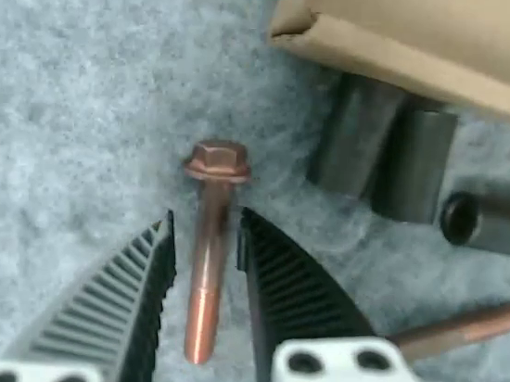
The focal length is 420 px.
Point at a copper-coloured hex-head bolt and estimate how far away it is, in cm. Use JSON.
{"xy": [218, 163], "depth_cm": 12.9}
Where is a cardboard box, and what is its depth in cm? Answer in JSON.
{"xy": [427, 23], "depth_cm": 13.5}
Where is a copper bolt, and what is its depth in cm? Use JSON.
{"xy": [484, 324], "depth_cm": 14.9}
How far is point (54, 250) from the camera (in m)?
0.14
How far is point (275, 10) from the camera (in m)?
0.13
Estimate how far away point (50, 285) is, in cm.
14.4
